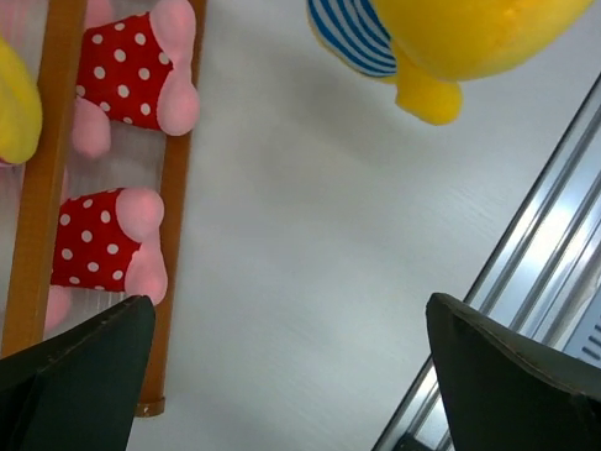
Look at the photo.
I'd like the distance from the camera to pixel (494,435).
(A) 99 millimeters (B) 327 millimeters (C) 180 millimeters (D) 593 millimeters
(A)
Order pixel (484,40) and pixel (474,407) by distance to the camera: which is closest?
(A) pixel (474,407) (B) pixel (484,40)
(A)
Pixel (379,199) and pixel (146,89): which of them is farther from the lens?
(A) pixel (146,89) (B) pixel (379,199)
(B)
What distance is pixel (571,244) from the camera at?
(A) 433 millimeters (B) 1250 millimeters (C) 735 millimeters (D) 255 millimeters
(A)
I'd like to know the distance between pixel (474,407) and pixel (571,244).
(A) 569 millimeters (B) 381 millimeters
(B)
Camera-to-pixel (294,69) range?
(A) 2131 millimeters (B) 974 millimeters (C) 445 millimeters (D) 203 millimeters
(C)
